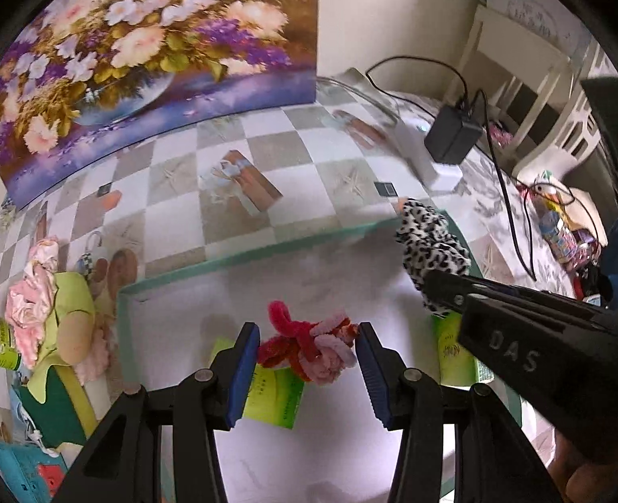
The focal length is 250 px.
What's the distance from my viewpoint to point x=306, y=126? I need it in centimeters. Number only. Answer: 29.4
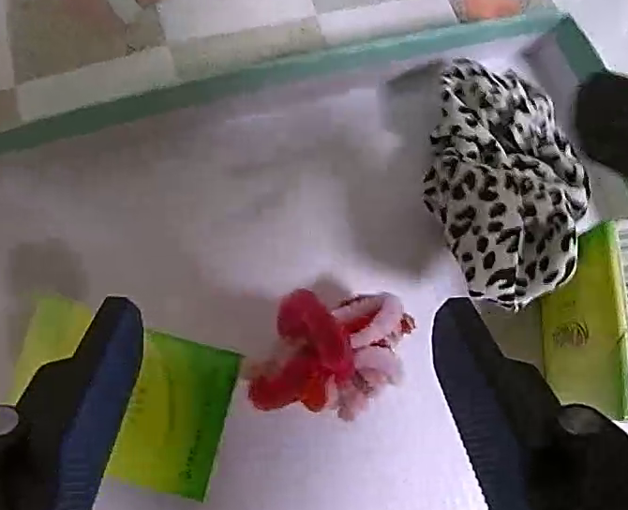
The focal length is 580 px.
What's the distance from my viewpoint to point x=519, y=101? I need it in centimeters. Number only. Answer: 19.5
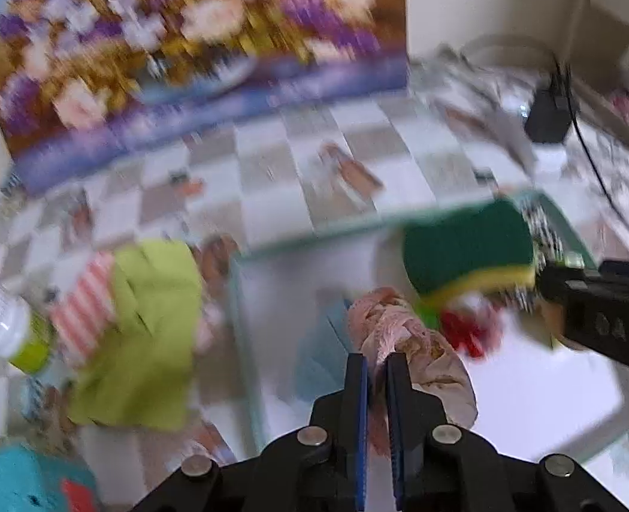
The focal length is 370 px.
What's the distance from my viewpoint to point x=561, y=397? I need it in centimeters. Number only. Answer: 21.9
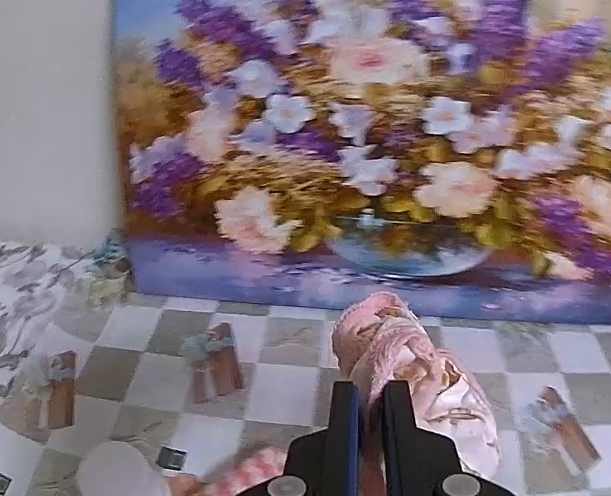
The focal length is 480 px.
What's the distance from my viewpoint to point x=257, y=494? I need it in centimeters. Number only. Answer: 7.5
